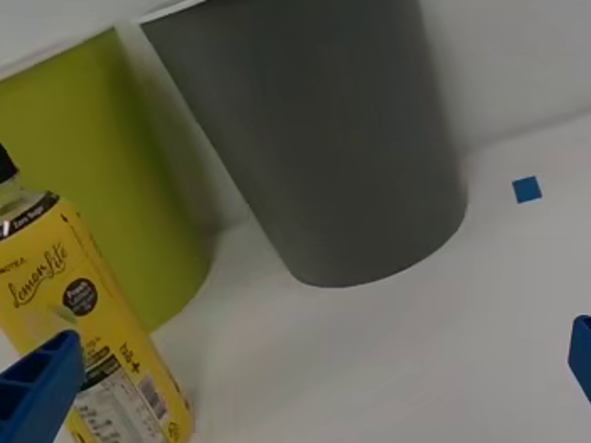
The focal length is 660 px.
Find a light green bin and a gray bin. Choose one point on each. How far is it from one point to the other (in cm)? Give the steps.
Light green bin: pixel (85, 122), depth: about 47.2 cm
Gray bin: pixel (325, 95), depth: about 41.7 cm
Difference across the image: about 17.3 cm
Depth difference = 47.2 - 41.7 = 5.5 cm
Total distance = sqrt(difference across the image^2 + depth difference^2) = sqrt(17.3^2 + 5.5^2) = 18.2 cm
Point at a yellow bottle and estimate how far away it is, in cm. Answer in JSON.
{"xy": [34, 268], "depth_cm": 33.0}
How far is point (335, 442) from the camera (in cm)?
34.8
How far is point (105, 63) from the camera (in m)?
0.492
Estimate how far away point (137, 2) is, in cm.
58.9
